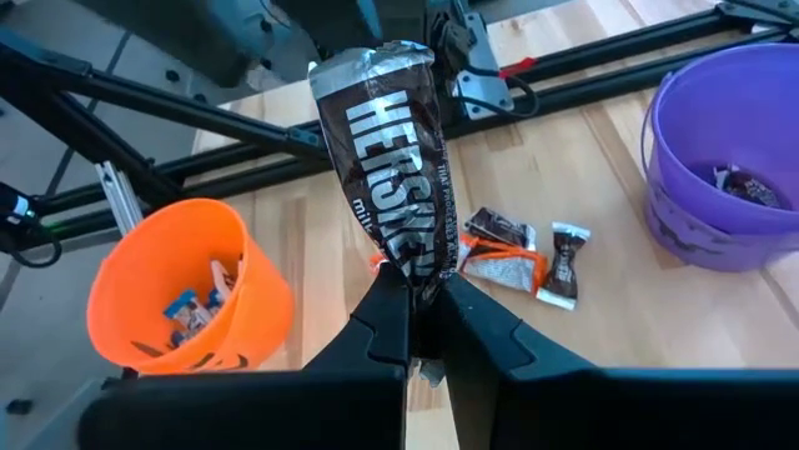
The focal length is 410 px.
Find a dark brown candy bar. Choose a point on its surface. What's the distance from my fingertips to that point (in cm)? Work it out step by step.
Where the fingertips would meet: at (436, 292), depth ≈ 10.9 cm
Dark brown candy bar: at (372, 89), depth ≈ 9.0 cm
Forward = object depth - fingertip depth = 9.0 - 10.9 = -1.9 cm
Right of the fingertips ≈ -1.6 cm
Down from the fingertips ≈ -4.8 cm
Distance = √(forward² + right² + down²) = √((-1.9)² + (-1.6)² + (-4.8)²) = 5.4 cm
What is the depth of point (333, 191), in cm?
48.2
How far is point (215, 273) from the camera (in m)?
0.403
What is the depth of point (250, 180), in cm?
51.1
